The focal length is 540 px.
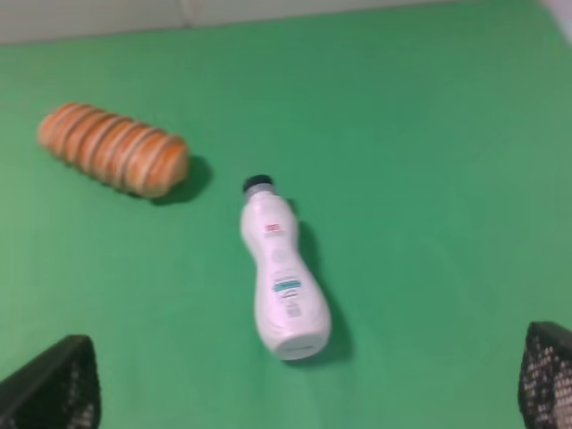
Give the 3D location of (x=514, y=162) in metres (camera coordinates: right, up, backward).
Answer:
(0.197, 0.048, -0.466)

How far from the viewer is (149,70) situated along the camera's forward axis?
1.908 feet

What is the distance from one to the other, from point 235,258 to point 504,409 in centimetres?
21.0

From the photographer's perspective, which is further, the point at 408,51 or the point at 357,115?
the point at 408,51

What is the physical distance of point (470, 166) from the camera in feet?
1.527

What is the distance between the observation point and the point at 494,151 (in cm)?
47.6

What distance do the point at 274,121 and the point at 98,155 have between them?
0.542 feet

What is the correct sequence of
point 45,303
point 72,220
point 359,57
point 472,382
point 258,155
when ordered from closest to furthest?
point 472,382 < point 45,303 < point 72,220 < point 258,155 < point 359,57

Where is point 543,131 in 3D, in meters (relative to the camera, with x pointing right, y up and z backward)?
(0.233, 0.078, -0.488)

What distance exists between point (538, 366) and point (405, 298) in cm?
28.4

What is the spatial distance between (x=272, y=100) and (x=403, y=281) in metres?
0.240

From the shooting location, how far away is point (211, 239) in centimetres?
43.1

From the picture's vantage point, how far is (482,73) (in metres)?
0.546

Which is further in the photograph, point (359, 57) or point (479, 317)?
point (359, 57)

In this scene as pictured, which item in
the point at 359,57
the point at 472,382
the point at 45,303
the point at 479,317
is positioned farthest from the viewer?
the point at 359,57

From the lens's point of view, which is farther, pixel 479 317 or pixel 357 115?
pixel 357 115

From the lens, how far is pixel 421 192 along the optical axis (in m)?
0.450

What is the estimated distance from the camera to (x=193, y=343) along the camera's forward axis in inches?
14.70

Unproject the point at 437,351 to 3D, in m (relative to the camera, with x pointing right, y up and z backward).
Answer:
(0.101, -0.088, -0.359)

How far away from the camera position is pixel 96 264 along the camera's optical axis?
16.64 inches

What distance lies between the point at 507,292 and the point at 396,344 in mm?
91

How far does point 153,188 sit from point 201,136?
93 millimetres

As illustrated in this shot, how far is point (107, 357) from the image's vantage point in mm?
372
